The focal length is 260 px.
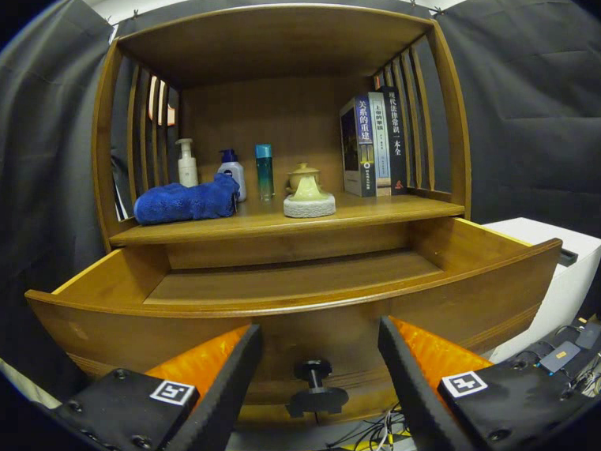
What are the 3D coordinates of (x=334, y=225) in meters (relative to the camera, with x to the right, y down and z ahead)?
(0.039, 0.000, 0.300)

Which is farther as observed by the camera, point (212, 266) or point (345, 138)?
point (345, 138)

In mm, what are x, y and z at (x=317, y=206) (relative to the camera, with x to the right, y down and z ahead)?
(21, -27, 322)

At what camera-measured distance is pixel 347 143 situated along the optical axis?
1.752 ft

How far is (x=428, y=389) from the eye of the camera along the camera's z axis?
0.066m

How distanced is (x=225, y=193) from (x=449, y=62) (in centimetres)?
40.9

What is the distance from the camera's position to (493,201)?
3.027 ft

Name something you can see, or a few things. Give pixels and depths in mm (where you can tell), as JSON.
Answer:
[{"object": "wooden cabinet", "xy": [277, 45], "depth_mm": 367}, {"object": "table", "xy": [292, 221], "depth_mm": 310}, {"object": "drawer", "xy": [309, 298]}]

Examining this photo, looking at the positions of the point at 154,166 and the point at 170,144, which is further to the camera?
the point at 170,144

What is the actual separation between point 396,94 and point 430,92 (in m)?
0.545

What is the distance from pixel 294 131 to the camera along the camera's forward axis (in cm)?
58.1

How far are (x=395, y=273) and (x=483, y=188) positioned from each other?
0.941 m

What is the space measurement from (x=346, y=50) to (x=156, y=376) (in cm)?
59.4

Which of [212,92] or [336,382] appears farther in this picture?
[212,92]

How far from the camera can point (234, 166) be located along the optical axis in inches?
20.60

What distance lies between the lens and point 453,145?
30.6 centimetres

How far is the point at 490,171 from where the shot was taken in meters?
0.909

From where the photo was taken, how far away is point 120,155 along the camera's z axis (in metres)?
0.866
